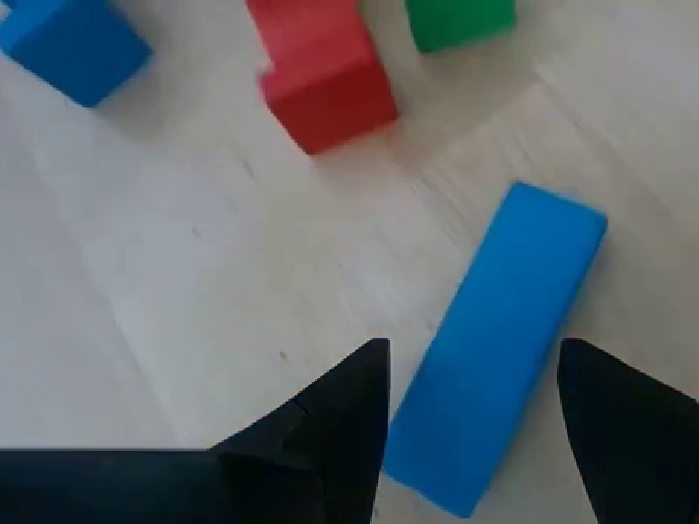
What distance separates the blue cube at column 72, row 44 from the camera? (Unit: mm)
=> 145 mm
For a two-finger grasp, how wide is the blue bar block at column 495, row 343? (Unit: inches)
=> 1.0 in
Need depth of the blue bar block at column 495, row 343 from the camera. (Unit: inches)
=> 4.4 in
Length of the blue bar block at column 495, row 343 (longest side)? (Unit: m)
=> 0.075 m
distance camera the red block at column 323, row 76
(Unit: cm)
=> 12.0 cm
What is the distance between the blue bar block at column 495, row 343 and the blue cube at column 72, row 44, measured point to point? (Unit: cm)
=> 15.1 cm
